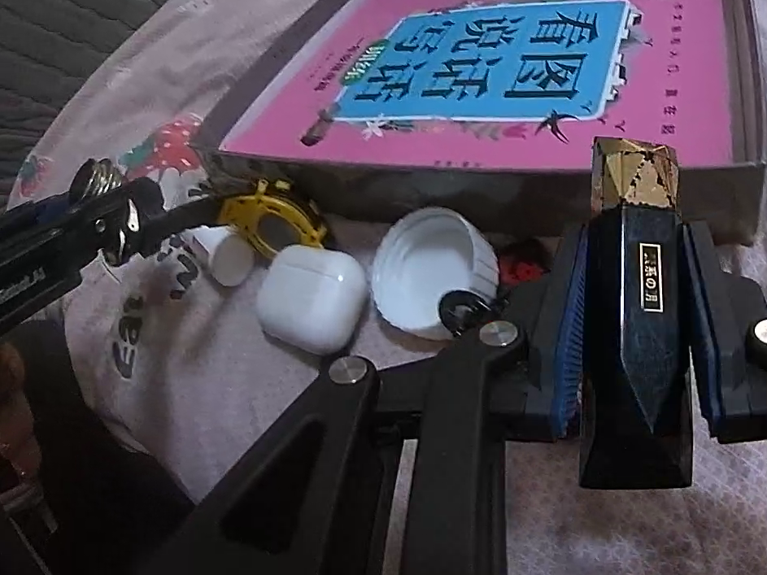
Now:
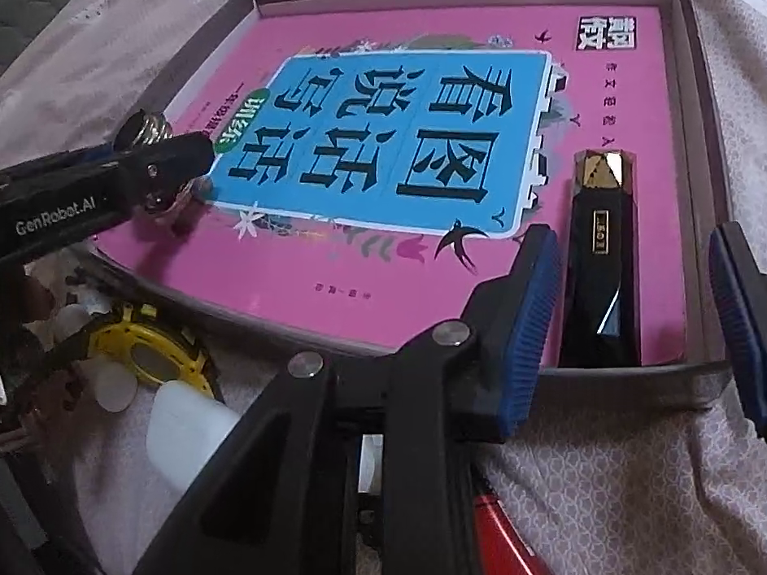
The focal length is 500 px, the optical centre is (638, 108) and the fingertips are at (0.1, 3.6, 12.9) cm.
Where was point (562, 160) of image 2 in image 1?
[638, 68]
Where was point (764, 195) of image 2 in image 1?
out of view
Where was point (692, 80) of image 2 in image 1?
[741, 7]
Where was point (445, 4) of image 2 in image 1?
out of view
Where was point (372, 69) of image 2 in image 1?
[479, 19]
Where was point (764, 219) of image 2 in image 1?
out of view
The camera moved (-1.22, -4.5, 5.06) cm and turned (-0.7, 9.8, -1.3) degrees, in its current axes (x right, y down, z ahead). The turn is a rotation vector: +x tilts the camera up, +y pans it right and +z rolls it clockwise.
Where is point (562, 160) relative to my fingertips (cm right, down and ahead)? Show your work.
Same point in image 1: (638, 68)
Lens distortion: small
Without the rotation = (638, 68) rotated by (0.7, -9.8, 1.3) degrees = (553, 60)
Parallax in y = 60 - 160 = -100 px
Pixels from centre = 60 - 108 = -48 px
Depth = (focal length · move down - pixels from centre · move ahead) / parallax = (500 · (-4.5) - (-48) · 5.06) / (-100) = (-2250 - (-242.88)) / (-100) = -2007.12 / (-100) = 20.1 cm
Right of the camera = (x - centre x) · depth / focal length = (562 - 638) · 20.1 / 500 = -3.1 cm
Down from the camera = (y - centre y) · depth / focal length = (160 - 108) · 20.1 / 500 = 2.1 cm
Offset = (right, down, depth) - fingertips = (-3.1, 2.1, 20.1) - (0.1, 3.6, 12.9) = (-3.2, -1.5, 7.2) cm
Between the fingers? no
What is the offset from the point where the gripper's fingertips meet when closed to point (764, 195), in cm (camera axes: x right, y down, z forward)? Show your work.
Same point in image 1: out of view, so can't triangulate
Depth ≈ 18.4 cm
Right of the camera ≈ 4.8 cm
Down from the camera ≈ 3.3 cm
Offset = (right, down, depth) - fingertips = (4.8, 3.3, 18.4) - (0.1, 3.6, 12.9) = (4.7, -0.3, 5.5) cm
Between the fingers? no
